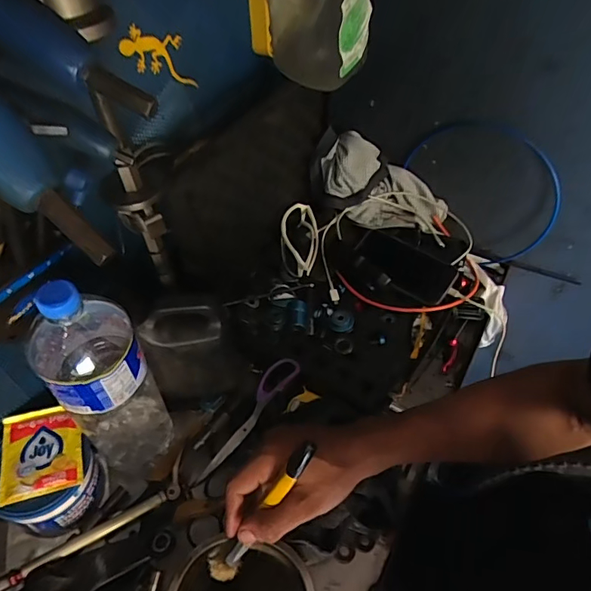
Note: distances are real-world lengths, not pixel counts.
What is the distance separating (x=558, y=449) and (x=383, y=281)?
296mm

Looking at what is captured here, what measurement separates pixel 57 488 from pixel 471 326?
58.6cm

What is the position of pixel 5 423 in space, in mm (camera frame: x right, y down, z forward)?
(-317, 140, 502)

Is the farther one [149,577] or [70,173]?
[149,577]

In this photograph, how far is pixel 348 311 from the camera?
64.4cm

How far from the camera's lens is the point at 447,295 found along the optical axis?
0.644 meters

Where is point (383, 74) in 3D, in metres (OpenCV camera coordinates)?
(0.119, -0.297, 0.614)

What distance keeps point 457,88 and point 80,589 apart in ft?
2.574

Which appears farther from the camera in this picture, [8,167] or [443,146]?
[443,146]

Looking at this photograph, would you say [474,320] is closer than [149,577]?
No

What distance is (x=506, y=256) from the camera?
783 millimetres

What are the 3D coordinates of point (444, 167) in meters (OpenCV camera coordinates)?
(0.242, -0.207, 0.739)

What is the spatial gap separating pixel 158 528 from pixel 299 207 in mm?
495

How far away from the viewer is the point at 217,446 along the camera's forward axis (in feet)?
1.940

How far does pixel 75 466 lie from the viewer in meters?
0.481

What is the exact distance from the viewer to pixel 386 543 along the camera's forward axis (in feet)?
1.700

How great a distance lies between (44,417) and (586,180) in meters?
0.757

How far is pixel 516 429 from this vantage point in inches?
16.71

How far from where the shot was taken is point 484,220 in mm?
768

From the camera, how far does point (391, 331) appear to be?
641 millimetres

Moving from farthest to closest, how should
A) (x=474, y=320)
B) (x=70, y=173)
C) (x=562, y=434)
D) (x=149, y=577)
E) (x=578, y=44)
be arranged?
(x=474, y=320) > (x=578, y=44) > (x=149, y=577) > (x=562, y=434) > (x=70, y=173)

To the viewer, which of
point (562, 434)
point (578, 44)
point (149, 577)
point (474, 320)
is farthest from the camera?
point (474, 320)

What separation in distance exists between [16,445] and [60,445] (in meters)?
0.045
